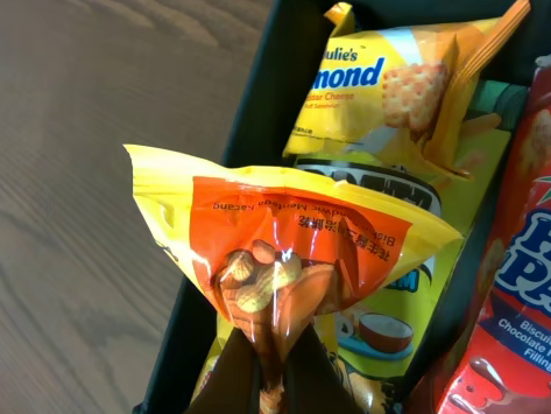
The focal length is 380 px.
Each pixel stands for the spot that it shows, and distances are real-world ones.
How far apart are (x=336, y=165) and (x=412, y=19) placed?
6.2 cm

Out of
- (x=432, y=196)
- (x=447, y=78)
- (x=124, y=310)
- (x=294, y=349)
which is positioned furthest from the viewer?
(x=124, y=310)

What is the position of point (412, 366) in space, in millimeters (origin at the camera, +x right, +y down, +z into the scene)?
(52, 60, 143)

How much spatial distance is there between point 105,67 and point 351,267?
273mm

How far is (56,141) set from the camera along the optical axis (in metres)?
0.302

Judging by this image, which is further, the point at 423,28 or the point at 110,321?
the point at 110,321

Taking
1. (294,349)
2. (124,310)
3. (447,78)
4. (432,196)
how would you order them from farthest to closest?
(124,310), (432,196), (447,78), (294,349)

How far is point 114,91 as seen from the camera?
0.896 feet

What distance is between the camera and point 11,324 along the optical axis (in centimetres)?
31.8

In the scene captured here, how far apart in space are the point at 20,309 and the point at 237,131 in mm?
290

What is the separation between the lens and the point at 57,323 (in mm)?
289

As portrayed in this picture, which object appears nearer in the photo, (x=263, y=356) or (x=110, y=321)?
(x=263, y=356)

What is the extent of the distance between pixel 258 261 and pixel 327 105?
7.3cm

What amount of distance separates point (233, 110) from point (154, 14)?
103mm

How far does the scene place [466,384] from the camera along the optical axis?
11.8 centimetres

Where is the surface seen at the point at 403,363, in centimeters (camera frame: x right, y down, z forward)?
(4.8, 5.9, 14.3)

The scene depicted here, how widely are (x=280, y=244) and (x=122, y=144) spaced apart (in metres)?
0.223

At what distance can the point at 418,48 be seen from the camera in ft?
0.383

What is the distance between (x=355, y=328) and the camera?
0.149 meters

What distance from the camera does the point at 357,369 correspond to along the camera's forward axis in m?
0.148

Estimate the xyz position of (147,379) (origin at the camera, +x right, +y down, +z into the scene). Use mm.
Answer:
(-84, 113, 244)

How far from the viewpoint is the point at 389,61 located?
0.119 m

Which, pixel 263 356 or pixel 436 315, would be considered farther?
pixel 436 315
